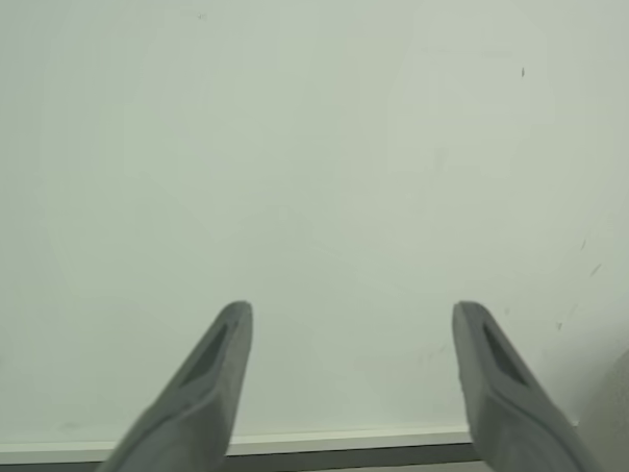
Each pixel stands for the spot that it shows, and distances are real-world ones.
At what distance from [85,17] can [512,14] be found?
0.438m

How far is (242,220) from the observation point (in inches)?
23.78

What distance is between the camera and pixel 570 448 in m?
0.070

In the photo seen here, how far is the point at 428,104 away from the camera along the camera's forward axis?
58.4cm

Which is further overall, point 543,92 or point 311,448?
point 311,448

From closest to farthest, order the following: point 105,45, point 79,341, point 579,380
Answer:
point 105,45, point 79,341, point 579,380

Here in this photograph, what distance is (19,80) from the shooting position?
1.737ft

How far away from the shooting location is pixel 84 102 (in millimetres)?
544

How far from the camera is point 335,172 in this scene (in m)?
0.597

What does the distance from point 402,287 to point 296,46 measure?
0.314 meters

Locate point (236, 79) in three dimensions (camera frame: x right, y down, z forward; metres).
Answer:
(-0.079, -0.161, 0.554)

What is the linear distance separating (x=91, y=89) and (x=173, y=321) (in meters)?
0.276

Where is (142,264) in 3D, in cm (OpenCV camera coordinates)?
(-20.2, 3.5, 60.6)

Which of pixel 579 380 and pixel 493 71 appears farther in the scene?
pixel 579 380

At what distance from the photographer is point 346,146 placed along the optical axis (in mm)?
589

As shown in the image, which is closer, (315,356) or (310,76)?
(310,76)

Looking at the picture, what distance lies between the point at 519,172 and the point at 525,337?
0.249 metres

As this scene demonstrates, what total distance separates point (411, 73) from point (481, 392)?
53.2 cm

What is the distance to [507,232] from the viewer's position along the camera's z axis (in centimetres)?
65.0

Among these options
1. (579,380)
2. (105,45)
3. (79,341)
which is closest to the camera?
(105,45)

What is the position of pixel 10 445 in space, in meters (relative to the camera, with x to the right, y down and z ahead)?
(-0.409, 0.281, 0.661)

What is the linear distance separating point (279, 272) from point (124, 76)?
0.882ft

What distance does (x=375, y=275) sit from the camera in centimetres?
64.8
